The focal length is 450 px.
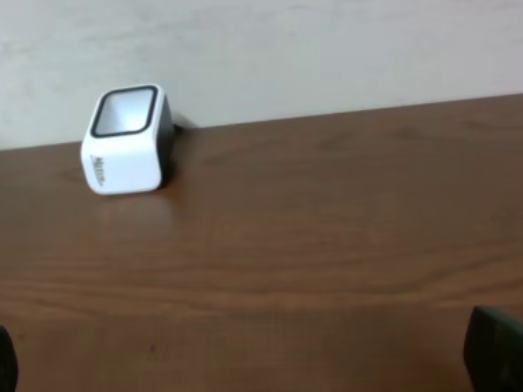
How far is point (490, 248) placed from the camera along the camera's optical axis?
1.148 feet

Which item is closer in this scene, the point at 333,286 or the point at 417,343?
the point at 417,343

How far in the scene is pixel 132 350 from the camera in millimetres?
306

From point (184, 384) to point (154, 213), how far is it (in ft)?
0.687

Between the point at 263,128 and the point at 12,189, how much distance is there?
1.077 feet

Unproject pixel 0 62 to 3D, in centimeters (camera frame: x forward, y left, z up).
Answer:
(56.7, 34.8, 17.8)

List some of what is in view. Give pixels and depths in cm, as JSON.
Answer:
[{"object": "scanner", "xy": [127, 140], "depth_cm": 45.1}]

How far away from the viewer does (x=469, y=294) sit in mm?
314

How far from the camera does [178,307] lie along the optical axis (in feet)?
1.103

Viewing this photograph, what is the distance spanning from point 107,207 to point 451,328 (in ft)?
1.147

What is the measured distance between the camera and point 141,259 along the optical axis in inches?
15.38

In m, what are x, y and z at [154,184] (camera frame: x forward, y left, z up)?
(0.479, 0.116, 0.012)

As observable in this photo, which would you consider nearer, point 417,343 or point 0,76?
point 417,343

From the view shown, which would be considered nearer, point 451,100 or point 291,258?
point 291,258

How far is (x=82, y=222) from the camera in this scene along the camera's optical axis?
457mm

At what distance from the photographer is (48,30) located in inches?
21.33

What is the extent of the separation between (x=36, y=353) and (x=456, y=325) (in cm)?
28.9

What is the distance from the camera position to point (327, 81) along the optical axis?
56.2 centimetres
